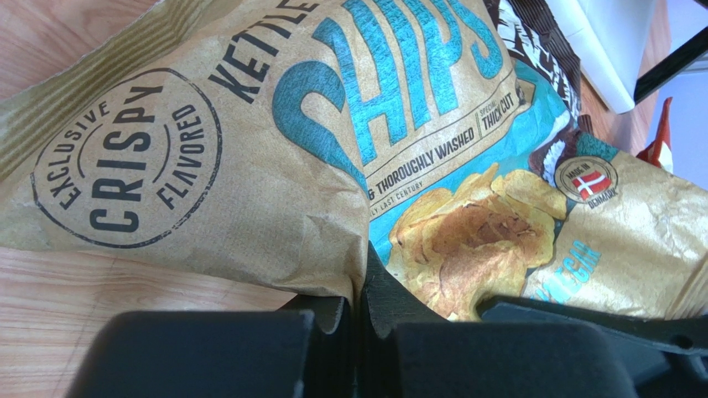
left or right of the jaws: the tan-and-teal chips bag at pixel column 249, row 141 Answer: For the tan-and-teal chips bag at pixel column 249, row 141, it's left.
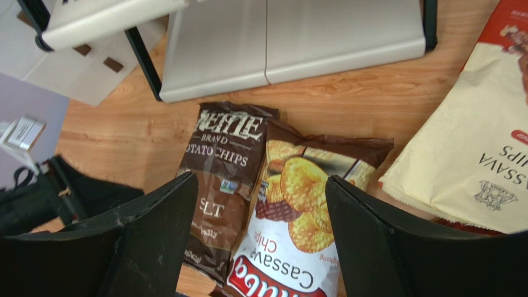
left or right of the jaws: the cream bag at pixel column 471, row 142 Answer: For the cream bag at pixel column 471, row 142, it's right.
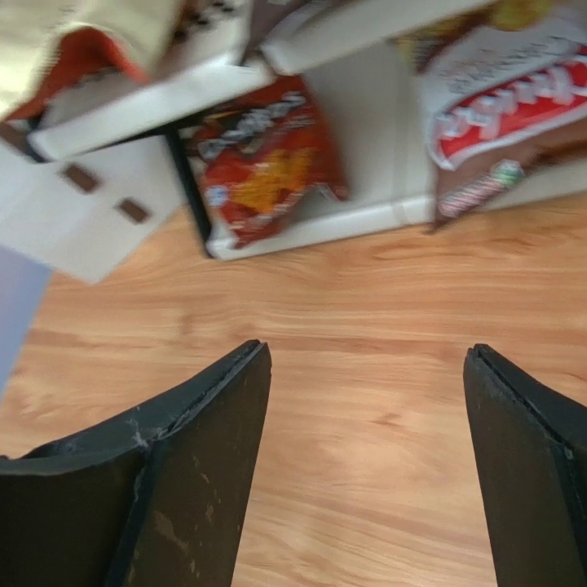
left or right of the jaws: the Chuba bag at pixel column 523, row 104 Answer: For the Chuba bag at pixel column 523, row 104, it's right.
